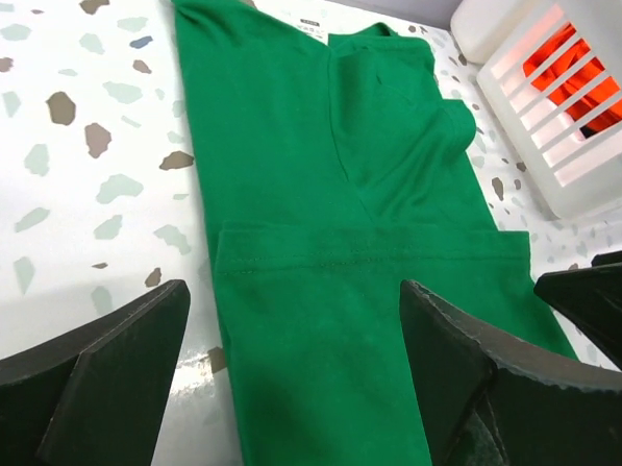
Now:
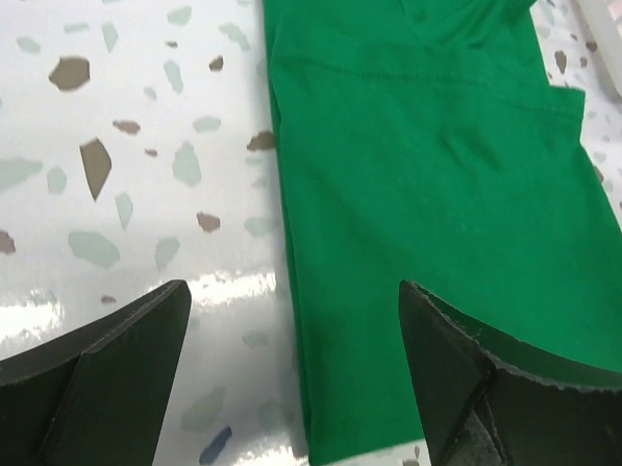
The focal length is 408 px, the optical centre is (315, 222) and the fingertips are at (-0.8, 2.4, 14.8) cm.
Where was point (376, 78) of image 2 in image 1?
[329, 267]
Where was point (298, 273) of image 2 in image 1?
out of view
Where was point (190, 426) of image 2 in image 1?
out of view
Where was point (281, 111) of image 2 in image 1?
[231, 334]
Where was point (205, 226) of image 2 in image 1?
out of view
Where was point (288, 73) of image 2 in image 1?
[234, 289]
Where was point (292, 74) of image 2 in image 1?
[239, 289]
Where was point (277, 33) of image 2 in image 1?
[219, 249]
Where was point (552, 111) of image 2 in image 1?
[502, 256]
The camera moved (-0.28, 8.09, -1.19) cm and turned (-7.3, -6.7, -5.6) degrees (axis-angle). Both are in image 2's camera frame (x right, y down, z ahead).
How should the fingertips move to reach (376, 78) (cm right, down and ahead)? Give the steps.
Match in image 1: (329, 267)
Lens distortion: small
Without the rotation = (329, 267) rotated by (7.3, 6.7, 5.6) degrees = (375, 219)
Parallax in y = 219 - 78 = 141 px
Pixels from centre = 219 - 222 = -3 px
Depth = (focal length * move down - pixels from centre * move ahead) / parallax = (408 * 8.09 - (-3) * (-1.19)) / 141 = (3300.72 - 3.57) / 141 = 3297.15 / 141 = 23.4 cm
Right of the camera = (x - centre x) * depth / focal length = (376 - 315) * 23.4 / 408 = 3.5 cm
Down from the camera = (y - centre y) * depth / focal length = (78 - 222) * 23.4 / 408 = -8.3 cm
From the fingertips = (right, down, depth) - fingertips = (3.5, -8.3, 23.4) - (-0.8, 2.4, 14.8) = (4.3, -10.7, 8.6) cm
Would the fingertips close on that exact spot? no
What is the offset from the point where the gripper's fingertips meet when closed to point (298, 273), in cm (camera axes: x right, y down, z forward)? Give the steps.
Match in image 1: out of view, so can't triangulate
Depth by eye ≈ 18.5 cm
Right of the camera = (x - centre x) * depth / focal length = (298 - 315) * 18.5 / 408 = -0.8 cm
Down from the camera = (y - centre y) * depth / focal length = (273 - 222) * 18.5 / 408 = 2.3 cm
From the fingertips = (right, down, depth) - fingertips = (-0.8, 2.3, 18.5) - (-0.8, 2.4, 14.8) = (0.0, -0.1, 3.7) cm
Would the fingertips close on that exact spot? no
